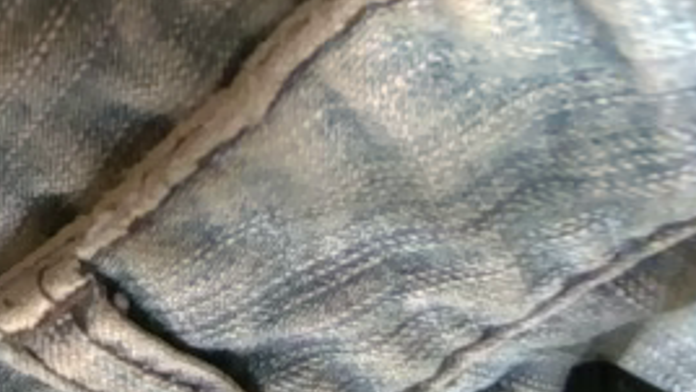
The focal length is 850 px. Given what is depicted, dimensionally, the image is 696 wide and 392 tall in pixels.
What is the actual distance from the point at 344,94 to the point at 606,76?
0.022m

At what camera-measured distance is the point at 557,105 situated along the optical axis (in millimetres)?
79

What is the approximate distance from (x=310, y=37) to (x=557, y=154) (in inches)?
1.04

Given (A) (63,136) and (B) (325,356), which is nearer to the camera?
(A) (63,136)

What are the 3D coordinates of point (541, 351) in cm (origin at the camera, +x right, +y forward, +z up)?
(2.0, 10.0, -1.6)

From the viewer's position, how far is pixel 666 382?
0.107m

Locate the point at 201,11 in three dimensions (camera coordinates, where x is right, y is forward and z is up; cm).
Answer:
(-1.2, 6.7, 1.5)

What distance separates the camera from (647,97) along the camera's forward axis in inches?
3.12

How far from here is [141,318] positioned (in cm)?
8.8

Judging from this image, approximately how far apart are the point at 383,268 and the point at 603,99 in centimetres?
2.6

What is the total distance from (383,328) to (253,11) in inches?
1.58

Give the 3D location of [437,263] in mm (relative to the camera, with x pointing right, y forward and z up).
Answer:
(8, 89, -7)

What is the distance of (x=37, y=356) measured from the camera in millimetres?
88

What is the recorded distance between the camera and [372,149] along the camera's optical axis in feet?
0.259

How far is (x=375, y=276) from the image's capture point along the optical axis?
0.089m

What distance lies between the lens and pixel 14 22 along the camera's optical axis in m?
0.065

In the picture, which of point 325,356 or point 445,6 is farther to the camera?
point 325,356

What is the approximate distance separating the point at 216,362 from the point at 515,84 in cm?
4.3

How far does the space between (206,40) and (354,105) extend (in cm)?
1.4

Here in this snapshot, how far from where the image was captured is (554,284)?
93 mm
